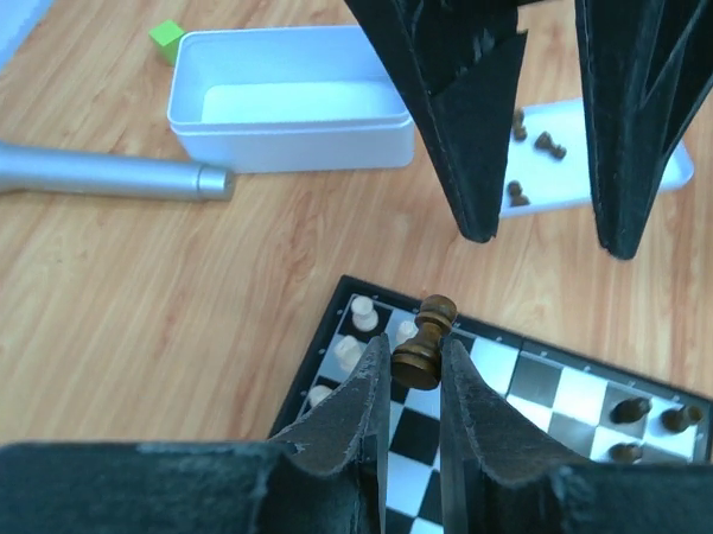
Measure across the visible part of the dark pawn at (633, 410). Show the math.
True size: about 2.4 cm
Endpoints: (611, 410), (649, 410)
Size in the image = 649 - 611 = 38 px
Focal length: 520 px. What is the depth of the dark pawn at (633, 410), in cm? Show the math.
Distance = focal length * true size / size in the image = 520 * 2.4 / 38 = 32.8 cm
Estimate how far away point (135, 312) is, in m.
0.39
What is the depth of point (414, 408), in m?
0.10
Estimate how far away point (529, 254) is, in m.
0.41
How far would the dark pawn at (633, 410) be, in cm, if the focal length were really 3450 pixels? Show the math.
Distance = focal length * true size / size in the image = 3450 * 2.4 / 38 = 217.9 cm
